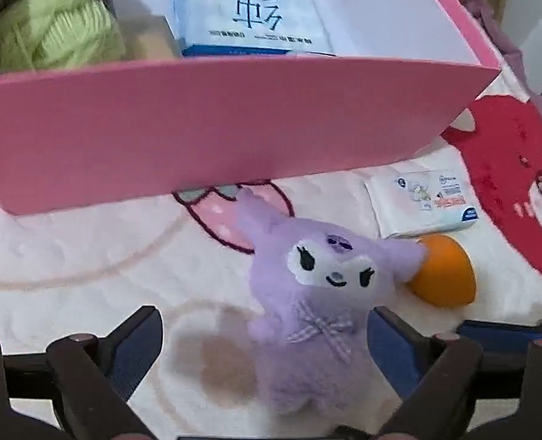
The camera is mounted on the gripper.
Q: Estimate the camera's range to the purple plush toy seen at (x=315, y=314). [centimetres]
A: Roughly 21 centimetres from the viewpoint.
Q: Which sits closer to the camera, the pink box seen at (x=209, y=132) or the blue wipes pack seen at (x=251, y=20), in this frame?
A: The pink box, by the look of it.
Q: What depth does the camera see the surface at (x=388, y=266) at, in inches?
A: It's 9 inches away.
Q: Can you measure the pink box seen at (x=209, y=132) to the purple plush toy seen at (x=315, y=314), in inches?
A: Approximately 4 inches.
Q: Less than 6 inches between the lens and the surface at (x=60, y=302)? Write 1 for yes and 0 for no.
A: 0
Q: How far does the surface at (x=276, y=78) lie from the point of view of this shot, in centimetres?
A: Close to 19 centimetres.
